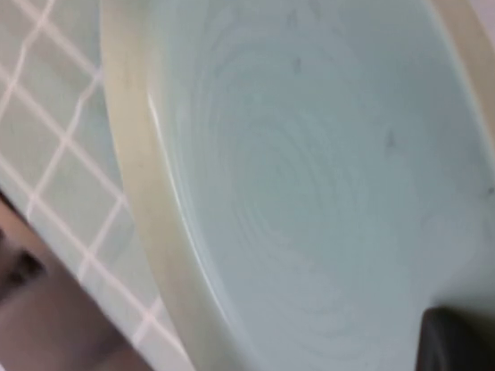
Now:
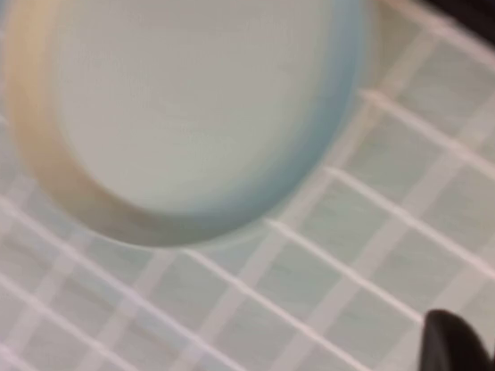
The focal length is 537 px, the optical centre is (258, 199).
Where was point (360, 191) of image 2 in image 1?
out of view
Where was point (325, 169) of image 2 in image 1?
out of view
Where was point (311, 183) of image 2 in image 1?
out of view
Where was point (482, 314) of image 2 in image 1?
out of view
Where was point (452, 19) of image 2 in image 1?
out of view
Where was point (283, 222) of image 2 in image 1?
out of view
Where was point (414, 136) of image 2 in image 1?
out of view
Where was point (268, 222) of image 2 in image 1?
out of view
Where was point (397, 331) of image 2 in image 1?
out of view
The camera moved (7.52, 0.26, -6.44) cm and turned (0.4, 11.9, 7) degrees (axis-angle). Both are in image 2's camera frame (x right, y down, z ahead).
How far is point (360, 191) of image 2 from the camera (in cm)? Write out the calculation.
In image 1: out of view, so can't triangulate
Estimated depth ≈ 29.5 cm
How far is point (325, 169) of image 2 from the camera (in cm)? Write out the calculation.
In image 1: out of view, so can't triangulate
Estimated depth ≈ 29.6 cm
